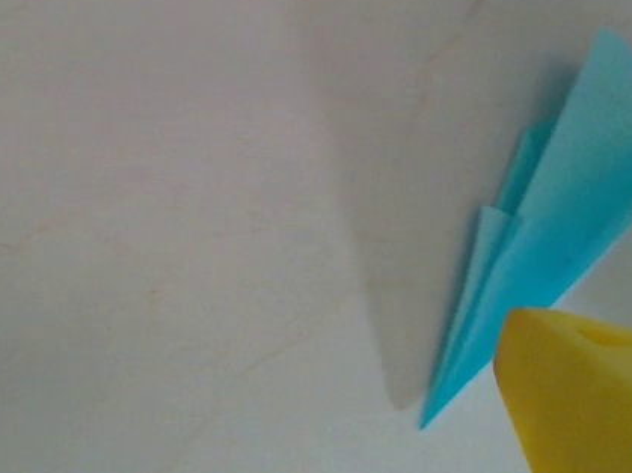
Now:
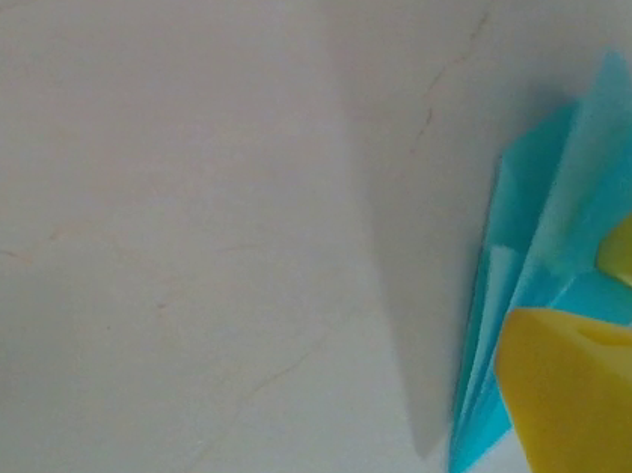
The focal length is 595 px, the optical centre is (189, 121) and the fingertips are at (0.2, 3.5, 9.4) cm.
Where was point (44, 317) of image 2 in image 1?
[37, 306]
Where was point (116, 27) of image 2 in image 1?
[98, 31]
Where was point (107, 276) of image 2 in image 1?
[97, 265]
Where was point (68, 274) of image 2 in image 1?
[59, 264]
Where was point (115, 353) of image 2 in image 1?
[107, 338]
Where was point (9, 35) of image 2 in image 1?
out of view
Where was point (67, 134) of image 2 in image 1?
[53, 134]
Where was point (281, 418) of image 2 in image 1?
[268, 394]
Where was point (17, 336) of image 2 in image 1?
[12, 325]
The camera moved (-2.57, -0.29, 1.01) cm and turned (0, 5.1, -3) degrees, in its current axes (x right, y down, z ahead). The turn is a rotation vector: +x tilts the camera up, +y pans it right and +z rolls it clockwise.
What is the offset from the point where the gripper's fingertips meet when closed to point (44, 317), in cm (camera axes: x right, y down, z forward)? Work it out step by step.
Same point in image 1: (37, 306)
Lens distortion: small
With the camera's turn undone = (37, 306) rotated by (0, -5.1, 3) degrees = (-31, 301)
Disparity in x = -31 - 44 = -75 px
Pixels from centre = -31 - 189 = -220 px
Depth = (focal length · move right - pixels from centre · move ahead) / disparity = (595 · (-2.57) - (-220) · 1.01) / (-75) = (-1529.15 - (-222.2)) / (-75) = -1306.95 / (-75) = 17.4 cm
Right of the camera = (x - centre x) · depth / focal length = (44 - 189) · 17.4 / 595 = -4.2 cm
Down from the camera = (y - centre y) · depth / focal length = (317 - 121) · 17.4 / 595 = 5.7 cm
Offset = (right, down, depth) - fingertips = (-4.2, 5.7, 17.4) - (0.2, 3.5, 9.4) = (-4.4, 2.2, 8.0) cm
Would closing now pinch that exact spot? no
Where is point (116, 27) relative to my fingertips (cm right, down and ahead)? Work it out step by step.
Same point in image 1: (98, 31)
Lens distortion: small
With the camera's turn undone = (98, 31) rotated by (0, -5.1, 3) degrees = (48, 23)
Disparity in x = 48 - 116 = -68 px
Pixels from centre = 48 - 189 = -141 px
Depth = (focal length · move right - pixels from centre · move ahead) / disparity = (595 · (-2.57) - (-141) · 1.01) / (-68) = (-1529.15 - (-142.41)) / (-68) = -1386.74 / (-68) = 20.4 cm
Right of the camera = (x - centre x) · depth / focal length = (116 - 189) · 20.4 / 595 = -2.5 cm
Down from the camera = (y - centre y) · depth / focal length = (27 - 121) · 20.4 / 595 = -3.2 cm
Offset = (right, down, depth) - fingertips = (-2.5, -3.2, 20.4) - (0.2, 3.5, 9.4) = (-2.7, -6.7, 11.0) cm
Would closing now pinch that exact spot? no
